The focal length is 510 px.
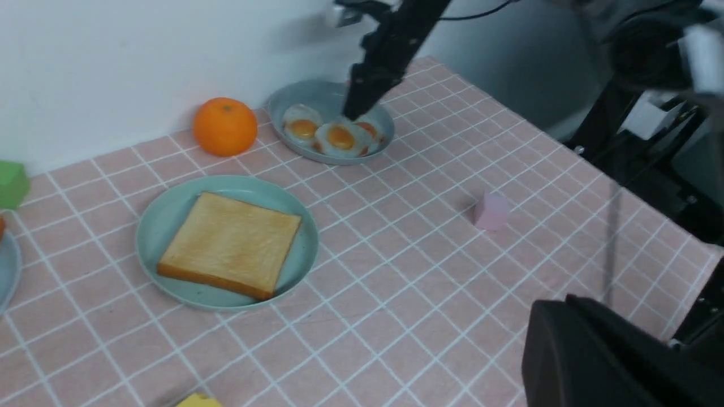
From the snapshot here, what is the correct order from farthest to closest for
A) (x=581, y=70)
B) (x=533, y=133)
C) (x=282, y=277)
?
(x=581, y=70), (x=533, y=133), (x=282, y=277)

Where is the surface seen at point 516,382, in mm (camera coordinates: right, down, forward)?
(162, 186, 553)

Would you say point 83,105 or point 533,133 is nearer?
point 83,105

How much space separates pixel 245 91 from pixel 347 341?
1.277 feet

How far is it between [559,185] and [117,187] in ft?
2.196

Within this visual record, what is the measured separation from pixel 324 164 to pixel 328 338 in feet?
0.960

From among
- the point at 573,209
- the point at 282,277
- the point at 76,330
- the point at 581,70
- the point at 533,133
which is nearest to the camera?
the point at 76,330

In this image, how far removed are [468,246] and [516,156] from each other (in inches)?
10.91

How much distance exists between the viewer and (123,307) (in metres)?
0.501

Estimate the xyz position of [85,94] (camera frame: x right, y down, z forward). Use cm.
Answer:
(-30.6, -12.6, 56.2)

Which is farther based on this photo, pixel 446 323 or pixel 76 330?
pixel 446 323

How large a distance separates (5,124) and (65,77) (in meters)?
0.076

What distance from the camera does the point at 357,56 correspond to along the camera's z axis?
2.788ft

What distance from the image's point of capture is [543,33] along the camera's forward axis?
128.8cm

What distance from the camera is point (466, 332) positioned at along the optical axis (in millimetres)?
586

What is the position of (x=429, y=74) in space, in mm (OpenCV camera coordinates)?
(130, -276, 1045)

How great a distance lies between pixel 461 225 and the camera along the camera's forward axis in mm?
724

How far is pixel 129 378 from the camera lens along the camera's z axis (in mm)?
453

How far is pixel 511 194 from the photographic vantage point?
2.649 feet

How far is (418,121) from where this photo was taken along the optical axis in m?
0.902

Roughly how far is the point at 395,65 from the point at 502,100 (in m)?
0.845

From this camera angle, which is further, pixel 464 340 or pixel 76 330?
pixel 464 340

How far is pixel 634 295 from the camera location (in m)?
0.698
